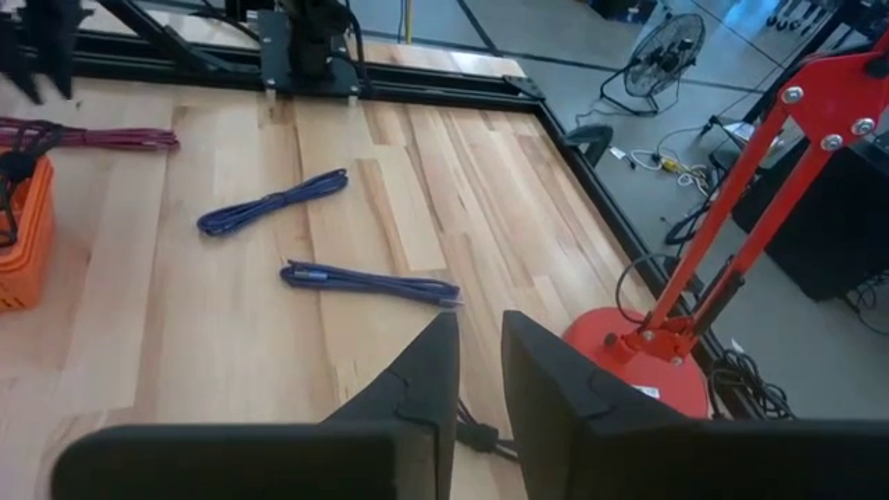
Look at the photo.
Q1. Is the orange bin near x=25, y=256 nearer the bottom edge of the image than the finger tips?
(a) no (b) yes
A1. a

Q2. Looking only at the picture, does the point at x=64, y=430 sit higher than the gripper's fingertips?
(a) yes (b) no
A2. b

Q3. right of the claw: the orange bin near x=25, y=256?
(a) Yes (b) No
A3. b

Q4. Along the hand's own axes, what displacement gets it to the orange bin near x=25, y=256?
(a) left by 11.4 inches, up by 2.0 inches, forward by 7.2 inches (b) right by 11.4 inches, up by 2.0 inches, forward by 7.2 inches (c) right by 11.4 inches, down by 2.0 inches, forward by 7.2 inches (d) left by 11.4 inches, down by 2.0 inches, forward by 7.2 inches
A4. d

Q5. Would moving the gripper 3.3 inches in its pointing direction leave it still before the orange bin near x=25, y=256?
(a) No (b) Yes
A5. b

